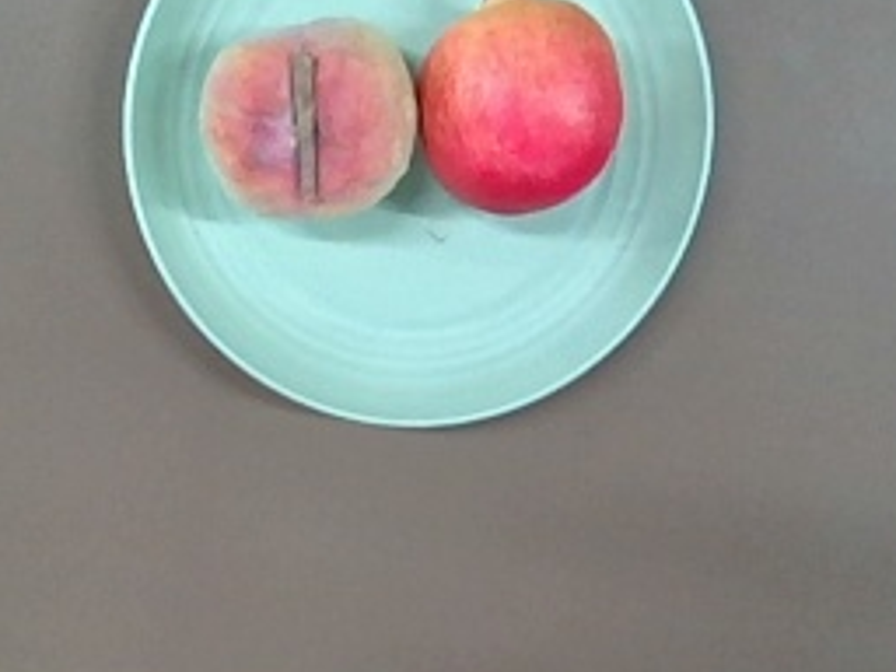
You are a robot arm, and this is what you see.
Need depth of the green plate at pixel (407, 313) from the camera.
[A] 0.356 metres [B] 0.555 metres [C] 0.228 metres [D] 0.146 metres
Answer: B
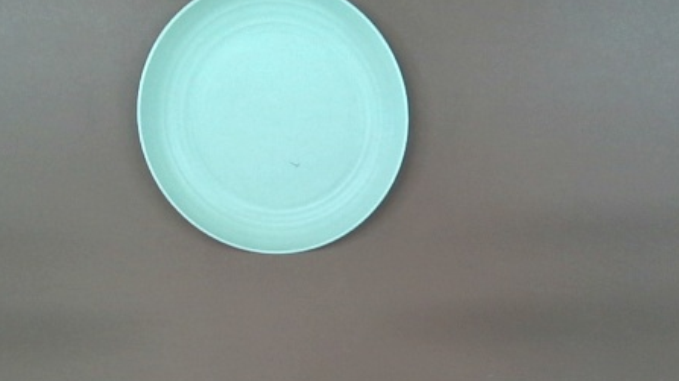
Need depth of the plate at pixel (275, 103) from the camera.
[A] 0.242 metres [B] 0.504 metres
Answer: B
